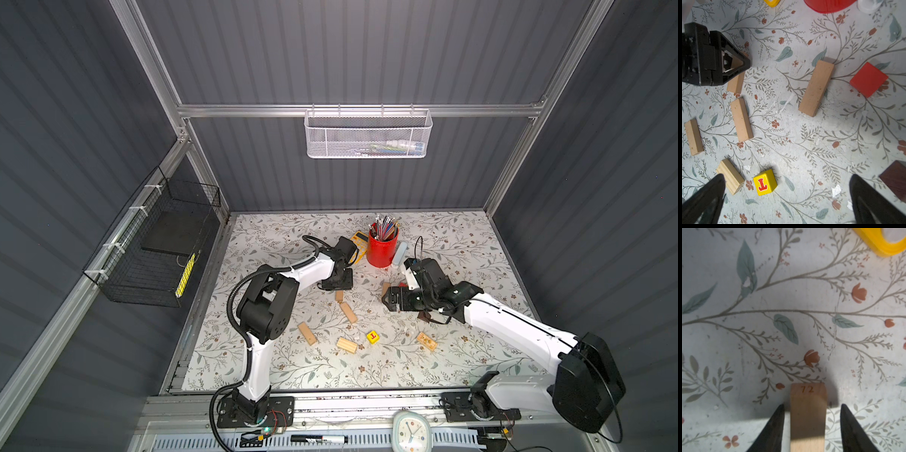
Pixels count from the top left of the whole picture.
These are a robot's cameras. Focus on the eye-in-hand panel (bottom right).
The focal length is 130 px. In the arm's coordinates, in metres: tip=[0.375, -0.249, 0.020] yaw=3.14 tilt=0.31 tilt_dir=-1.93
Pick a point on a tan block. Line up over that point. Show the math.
Tan block: at (808, 414)
Spot straight below the gripper: (811, 413)
Gap right in the image ≈ -0.003 m
Gap up in the image ≈ 0.006 m
Image right, in the arm's axes = (cos(yaw), sin(yaw)) = (cos(3.14), sin(3.14)) = (-1.000, 0.002)
Image up, in the arm's axes = (-sin(yaw), cos(yaw)) = (-0.002, -1.000)
Move = gap right × image right + gap up × image up = -0.003 × (-1.000, 0.002) + 0.006 × (-0.002, -1.000) = (0.003, -0.006) m
Target = tip + move = (0.375, -0.249) + (0.003, -0.006) = (0.378, -0.255) m
Distance to move = √(0.003² + (-0.006)²) = 0.007 m
Lined up already (within 0.02 m)? 0.007 < 0.02, so yes
